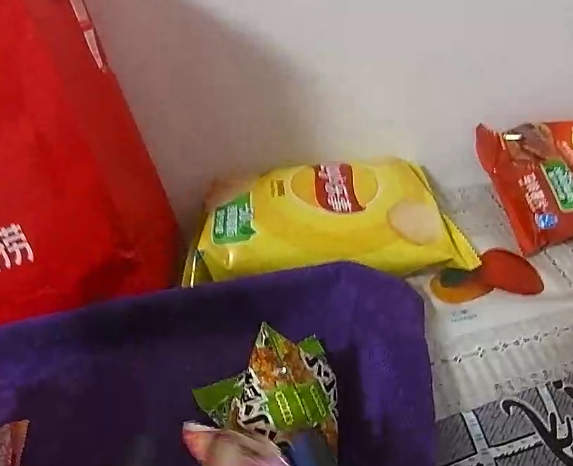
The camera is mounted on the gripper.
- is the spot at pixel column 172, row 272 closer than 14 cm to the camera
True or false?
- false
- is the spot at pixel column 55, row 421 closer than 40 cm to the camera
True or false?
- true
- is the spot at pixel column 433, row 87 closer than 73 cm to the camera
True or false?
- true
- is the spot at pixel column 417, row 345 closer than 28 cm to the camera
True or false?
- true
